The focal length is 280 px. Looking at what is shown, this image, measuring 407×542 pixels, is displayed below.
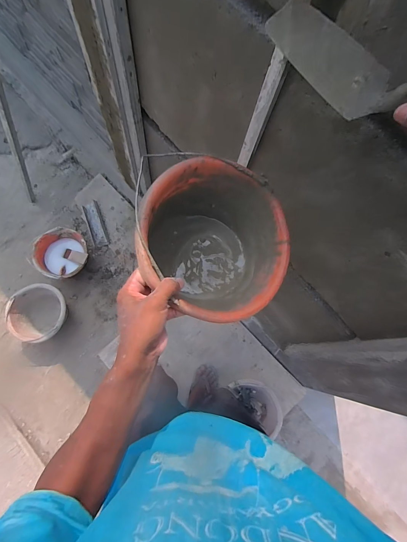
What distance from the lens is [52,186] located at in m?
1.565

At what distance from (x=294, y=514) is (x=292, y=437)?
115.5cm

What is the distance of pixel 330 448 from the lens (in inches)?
48.49

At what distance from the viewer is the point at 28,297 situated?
128.4 centimetres

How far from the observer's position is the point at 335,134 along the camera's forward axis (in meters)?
0.438

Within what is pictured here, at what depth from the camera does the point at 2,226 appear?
56.89 inches

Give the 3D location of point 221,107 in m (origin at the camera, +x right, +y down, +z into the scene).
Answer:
(0.037, -0.339, 0.590)

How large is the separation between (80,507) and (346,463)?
135.7cm

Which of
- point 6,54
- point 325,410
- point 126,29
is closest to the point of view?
point 126,29

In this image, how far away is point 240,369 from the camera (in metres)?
1.322

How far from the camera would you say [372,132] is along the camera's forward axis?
399mm

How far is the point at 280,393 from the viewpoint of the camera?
1262 mm

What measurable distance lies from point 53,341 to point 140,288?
1.252 metres

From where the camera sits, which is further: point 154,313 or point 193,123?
point 193,123

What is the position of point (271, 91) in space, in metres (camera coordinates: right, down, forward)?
(0.110, -0.290, 0.460)

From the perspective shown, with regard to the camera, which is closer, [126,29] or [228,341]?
[126,29]

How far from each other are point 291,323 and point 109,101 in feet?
3.136

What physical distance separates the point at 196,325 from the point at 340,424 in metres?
0.805

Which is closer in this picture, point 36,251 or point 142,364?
point 142,364

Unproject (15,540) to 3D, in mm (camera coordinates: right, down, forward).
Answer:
(-168, 241, 239)

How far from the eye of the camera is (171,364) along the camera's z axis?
1.343 m

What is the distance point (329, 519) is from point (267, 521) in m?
0.048

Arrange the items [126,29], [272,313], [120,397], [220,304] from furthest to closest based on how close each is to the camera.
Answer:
1. [272,313]
2. [126,29]
3. [220,304]
4. [120,397]
